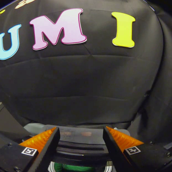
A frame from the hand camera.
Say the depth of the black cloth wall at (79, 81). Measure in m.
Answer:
0.627
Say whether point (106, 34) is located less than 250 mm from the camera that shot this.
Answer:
no
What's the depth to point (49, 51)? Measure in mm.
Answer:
504
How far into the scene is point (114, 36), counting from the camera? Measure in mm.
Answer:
469
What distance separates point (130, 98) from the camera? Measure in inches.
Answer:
28.5
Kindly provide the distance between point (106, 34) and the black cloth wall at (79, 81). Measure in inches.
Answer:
16.1
